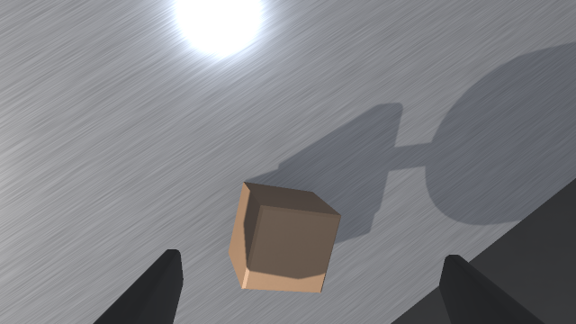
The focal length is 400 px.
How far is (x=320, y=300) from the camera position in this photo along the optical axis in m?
0.218

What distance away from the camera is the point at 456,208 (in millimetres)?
232

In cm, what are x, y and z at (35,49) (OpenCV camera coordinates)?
(-9.6, -4.3, 15.1)

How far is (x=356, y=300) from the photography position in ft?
0.739

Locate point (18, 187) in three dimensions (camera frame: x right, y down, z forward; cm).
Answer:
(-10.9, 1.0, 16.0)

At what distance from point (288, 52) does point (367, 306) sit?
148mm

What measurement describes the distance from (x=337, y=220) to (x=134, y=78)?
10.3 cm

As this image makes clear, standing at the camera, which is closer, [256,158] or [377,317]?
[256,158]

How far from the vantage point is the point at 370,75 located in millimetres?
196

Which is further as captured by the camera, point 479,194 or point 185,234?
point 479,194

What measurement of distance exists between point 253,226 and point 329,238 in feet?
0.109

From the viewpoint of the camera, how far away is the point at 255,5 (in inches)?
6.78

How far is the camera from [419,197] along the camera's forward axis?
22.2 centimetres

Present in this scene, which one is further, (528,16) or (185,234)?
(528,16)

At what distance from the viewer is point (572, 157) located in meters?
0.251

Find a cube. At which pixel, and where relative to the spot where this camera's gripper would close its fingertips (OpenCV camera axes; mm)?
(282, 238), offset (-11, -6, 22)

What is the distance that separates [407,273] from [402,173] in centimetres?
6.2

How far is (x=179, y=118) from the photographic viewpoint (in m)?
0.173
